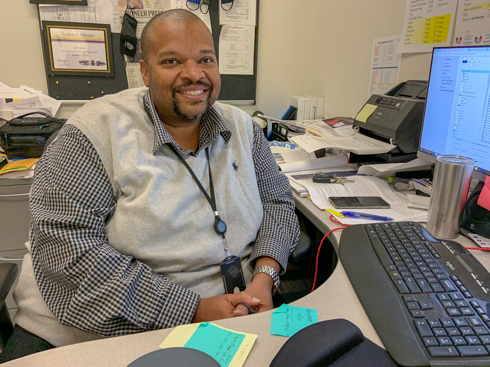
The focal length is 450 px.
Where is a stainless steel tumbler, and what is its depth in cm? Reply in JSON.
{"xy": [449, 195], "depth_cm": 91.3}
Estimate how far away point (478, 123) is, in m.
0.969
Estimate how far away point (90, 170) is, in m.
0.934
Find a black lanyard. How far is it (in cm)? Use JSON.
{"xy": [210, 199], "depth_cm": 102.1}
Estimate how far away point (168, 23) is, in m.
1.022
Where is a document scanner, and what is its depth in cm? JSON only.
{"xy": [395, 122], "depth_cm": 128.1}
